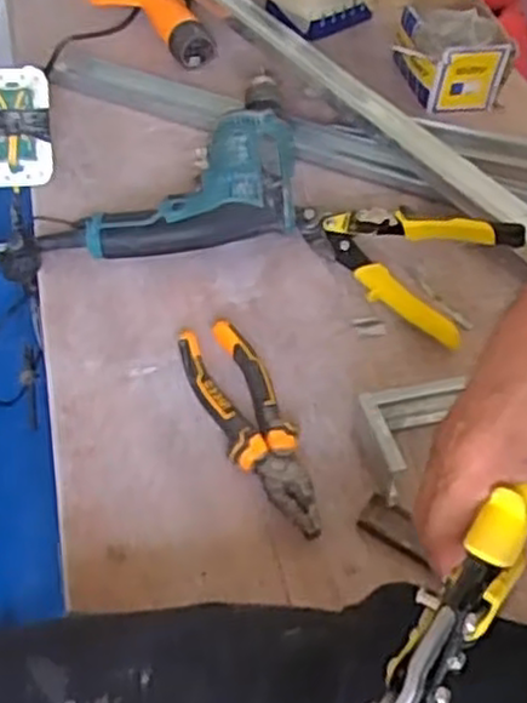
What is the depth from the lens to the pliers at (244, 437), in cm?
62.9
